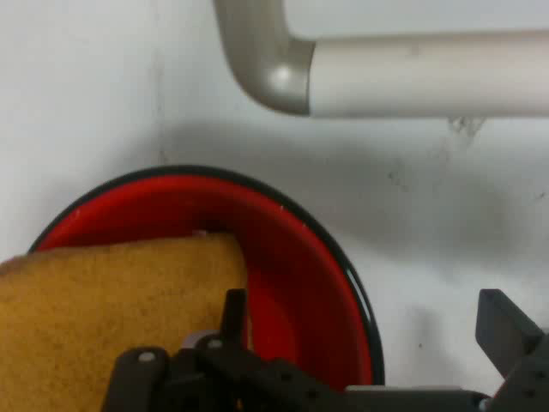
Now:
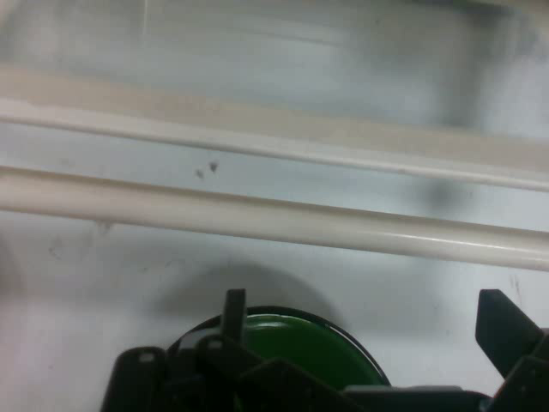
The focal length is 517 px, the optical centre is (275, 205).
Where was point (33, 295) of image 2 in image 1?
[381, 242]
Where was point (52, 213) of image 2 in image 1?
[526, 110]
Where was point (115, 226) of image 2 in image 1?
[483, 129]
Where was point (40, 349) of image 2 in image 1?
[405, 318]
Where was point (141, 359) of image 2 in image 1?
on the gripper
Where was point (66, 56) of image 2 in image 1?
out of view
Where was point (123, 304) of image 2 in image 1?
[517, 249]
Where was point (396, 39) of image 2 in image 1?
out of view
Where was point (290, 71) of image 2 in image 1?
out of view
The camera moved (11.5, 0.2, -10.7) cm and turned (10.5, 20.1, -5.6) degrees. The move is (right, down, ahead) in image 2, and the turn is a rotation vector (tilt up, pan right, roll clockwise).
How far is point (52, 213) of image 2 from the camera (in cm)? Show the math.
Same point in image 1: (526, 110)
Lens distortion: small
With the camera's turn undone = (526, 110) rotated by (-10.5, -20.1, 5.6) degrees = (328, 225)
Parallax in x = 328 - 52 = 276 px
Pixels from centre = 328 - 275 = 53 px
Depth = (focal length · move right - pixels from centre · move ahead) / parallax = (517 · 11.5 - 53 · (-10.7)) / 276 = (5945.5 - (-567.1)) / 276 = 6512.6 / 276 = 23.6 cm
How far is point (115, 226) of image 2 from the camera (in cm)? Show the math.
Same point in image 1: (483, 129)
Lens distortion: small
With the camera's turn undone = (483, 129) rotated by (-10.5, -20.1, 5.6) degrees = (292, 238)
Parallax in x = 292 - 115 = 177 px
Pixels from centre = 292 - 275 = 17 px
Depth = (focal length · move right - pixels from centre · move ahead) / parallax = (517 · 11.5 - 17 · (-10.7)) / 177 = (5945.5 - (-181.9)) / 177 = 6127.4 / 177 = 34.6 cm
